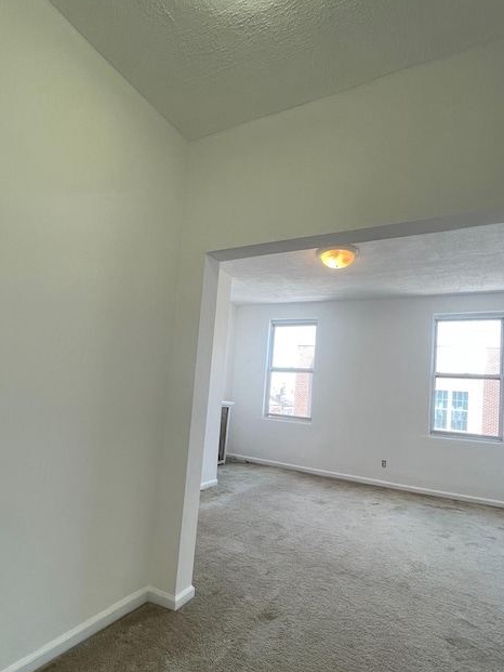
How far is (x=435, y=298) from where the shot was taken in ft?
16.8

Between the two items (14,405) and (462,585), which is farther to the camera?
(462,585)

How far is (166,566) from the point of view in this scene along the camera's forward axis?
1877 mm

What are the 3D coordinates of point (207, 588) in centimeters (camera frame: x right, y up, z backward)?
(-28, -158, -206)

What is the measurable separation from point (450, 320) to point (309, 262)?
7.86ft

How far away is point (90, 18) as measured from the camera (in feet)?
5.15

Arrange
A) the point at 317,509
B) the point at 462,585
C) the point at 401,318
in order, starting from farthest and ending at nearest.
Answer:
the point at 401,318 > the point at 317,509 > the point at 462,585

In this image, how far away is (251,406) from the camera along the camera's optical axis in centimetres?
619

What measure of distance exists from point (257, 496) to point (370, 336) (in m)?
2.90

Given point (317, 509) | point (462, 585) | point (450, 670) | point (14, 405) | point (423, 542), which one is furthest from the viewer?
point (317, 509)

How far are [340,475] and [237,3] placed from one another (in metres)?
5.28

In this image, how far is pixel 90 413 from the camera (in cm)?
161

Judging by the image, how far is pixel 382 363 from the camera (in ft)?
17.4

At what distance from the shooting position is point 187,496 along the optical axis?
6.33ft

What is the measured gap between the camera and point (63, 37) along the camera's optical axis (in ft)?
5.17

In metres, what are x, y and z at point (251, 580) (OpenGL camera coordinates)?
(-0.01, -1.63, -2.21)

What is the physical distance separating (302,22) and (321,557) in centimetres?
319

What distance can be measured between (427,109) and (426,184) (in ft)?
1.12

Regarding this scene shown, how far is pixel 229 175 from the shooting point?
2091mm

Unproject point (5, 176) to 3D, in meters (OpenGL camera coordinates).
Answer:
(-0.93, 0.59, -1.34)

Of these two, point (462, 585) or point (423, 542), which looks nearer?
point (462, 585)

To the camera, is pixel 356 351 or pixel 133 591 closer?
pixel 133 591

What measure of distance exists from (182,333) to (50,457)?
3.08 ft
